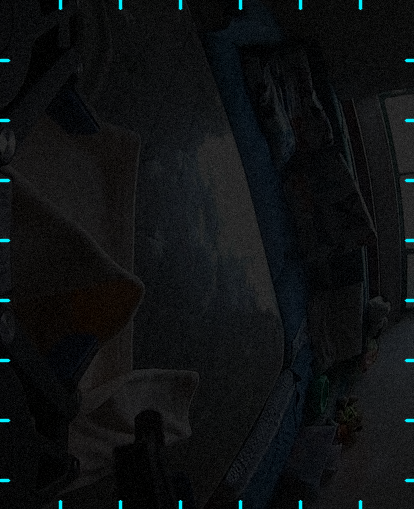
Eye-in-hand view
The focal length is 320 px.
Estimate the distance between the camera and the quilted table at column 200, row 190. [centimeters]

35.9

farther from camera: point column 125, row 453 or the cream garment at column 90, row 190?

cream garment at column 90, row 190

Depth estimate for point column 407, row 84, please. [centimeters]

141.3

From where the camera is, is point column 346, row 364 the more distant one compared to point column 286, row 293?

yes

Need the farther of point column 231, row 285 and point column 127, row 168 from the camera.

point column 231, row 285

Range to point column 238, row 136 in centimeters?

121.7

